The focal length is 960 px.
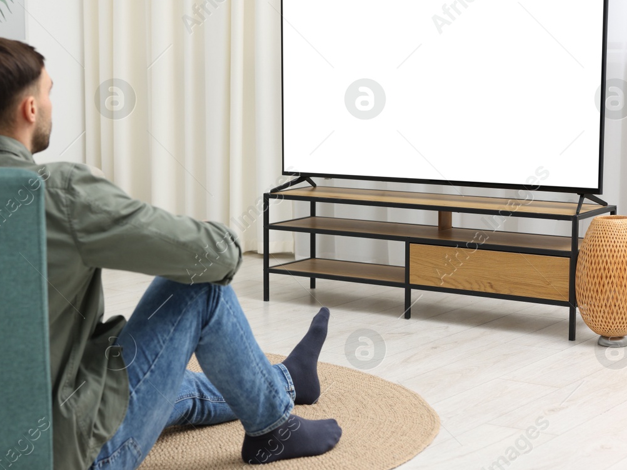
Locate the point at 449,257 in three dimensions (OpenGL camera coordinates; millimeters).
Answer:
(477, -80, -3428)

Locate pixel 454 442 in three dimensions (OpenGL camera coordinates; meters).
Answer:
(0.32, -0.48, -2.25)

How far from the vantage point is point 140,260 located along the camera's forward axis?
5.11 feet

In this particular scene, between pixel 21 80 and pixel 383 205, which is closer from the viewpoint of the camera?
pixel 21 80

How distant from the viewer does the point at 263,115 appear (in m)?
4.51

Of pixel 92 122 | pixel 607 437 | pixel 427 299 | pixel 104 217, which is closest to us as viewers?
pixel 104 217

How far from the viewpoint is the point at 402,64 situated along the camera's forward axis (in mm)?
3554

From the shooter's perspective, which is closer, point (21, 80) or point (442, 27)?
point (21, 80)

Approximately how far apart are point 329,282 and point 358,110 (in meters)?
0.89

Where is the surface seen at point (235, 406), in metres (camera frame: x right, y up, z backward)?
(-0.16, -0.35, -1.94)

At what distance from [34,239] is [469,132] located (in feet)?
7.68

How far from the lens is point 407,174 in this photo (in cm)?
360

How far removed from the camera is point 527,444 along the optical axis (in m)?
2.24

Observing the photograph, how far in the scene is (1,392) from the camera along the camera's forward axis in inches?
54.9

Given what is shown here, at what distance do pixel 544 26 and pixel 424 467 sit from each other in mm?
1773

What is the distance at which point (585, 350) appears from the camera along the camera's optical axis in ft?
10.1

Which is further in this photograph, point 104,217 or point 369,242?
point 369,242

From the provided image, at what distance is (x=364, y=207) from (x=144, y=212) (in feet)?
9.29

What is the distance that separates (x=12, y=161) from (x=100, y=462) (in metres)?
0.58

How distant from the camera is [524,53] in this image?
3327 mm

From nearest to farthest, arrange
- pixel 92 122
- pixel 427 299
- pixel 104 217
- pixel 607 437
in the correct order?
pixel 104 217 → pixel 607 437 → pixel 427 299 → pixel 92 122

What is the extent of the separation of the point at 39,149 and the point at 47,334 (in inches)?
17.0

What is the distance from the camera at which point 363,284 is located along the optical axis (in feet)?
13.3
